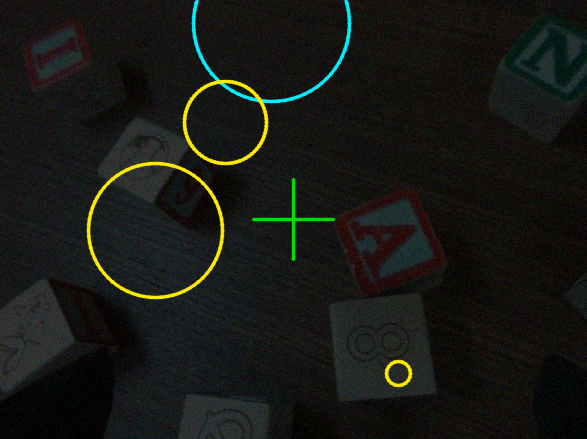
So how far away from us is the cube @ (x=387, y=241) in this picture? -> 15.3 centimetres
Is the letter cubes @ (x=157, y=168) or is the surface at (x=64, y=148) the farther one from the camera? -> the surface at (x=64, y=148)
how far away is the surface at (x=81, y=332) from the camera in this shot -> 17.6 centimetres
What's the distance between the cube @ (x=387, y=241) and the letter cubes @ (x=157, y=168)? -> 9.0 centimetres
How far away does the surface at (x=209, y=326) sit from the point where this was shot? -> 19.0 centimetres
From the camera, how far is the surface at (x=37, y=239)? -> 22.2 centimetres
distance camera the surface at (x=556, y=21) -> 16.4 centimetres
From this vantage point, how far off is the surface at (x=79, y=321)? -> 17.9 centimetres
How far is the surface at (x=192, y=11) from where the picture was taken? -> 24.7 centimetres
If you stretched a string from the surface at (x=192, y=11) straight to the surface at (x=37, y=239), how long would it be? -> 13.5 centimetres
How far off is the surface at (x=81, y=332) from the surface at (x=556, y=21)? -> 20.5 centimetres
